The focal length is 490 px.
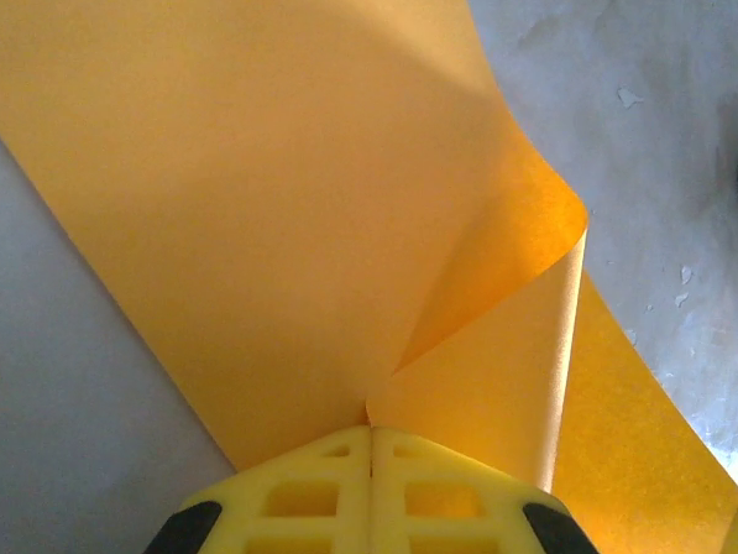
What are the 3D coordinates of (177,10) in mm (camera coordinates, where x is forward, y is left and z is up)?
(75, 30, 42)

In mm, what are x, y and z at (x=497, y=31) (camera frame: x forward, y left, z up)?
(119, -32, 61)

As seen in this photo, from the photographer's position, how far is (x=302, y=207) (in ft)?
0.288

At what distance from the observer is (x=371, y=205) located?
0.318ft

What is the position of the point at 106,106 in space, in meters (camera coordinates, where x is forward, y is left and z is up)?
(0.069, 0.038, 0.025)

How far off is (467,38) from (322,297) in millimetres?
71

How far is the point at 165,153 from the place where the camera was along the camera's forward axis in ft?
0.243

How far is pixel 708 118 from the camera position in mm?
195

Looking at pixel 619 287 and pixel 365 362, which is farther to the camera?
pixel 619 287

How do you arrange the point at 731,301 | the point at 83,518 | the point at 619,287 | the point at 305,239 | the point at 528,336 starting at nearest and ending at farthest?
the point at 83,518, the point at 305,239, the point at 528,336, the point at 619,287, the point at 731,301

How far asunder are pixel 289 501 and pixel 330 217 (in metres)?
0.049

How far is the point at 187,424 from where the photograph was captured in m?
0.076

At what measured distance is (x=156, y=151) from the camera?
0.240 feet

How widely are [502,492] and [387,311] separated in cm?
4.2

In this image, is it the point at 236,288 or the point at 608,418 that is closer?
the point at 236,288

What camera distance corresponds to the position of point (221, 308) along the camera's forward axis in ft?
0.260

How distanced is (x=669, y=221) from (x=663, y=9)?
2.99 inches

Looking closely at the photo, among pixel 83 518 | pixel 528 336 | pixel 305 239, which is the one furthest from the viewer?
pixel 528 336

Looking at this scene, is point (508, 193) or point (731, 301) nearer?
point (508, 193)

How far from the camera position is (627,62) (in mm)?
157

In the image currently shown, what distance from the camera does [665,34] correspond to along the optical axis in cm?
17.2

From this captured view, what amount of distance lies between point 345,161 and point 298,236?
0.018m

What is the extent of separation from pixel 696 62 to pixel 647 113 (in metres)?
0.050
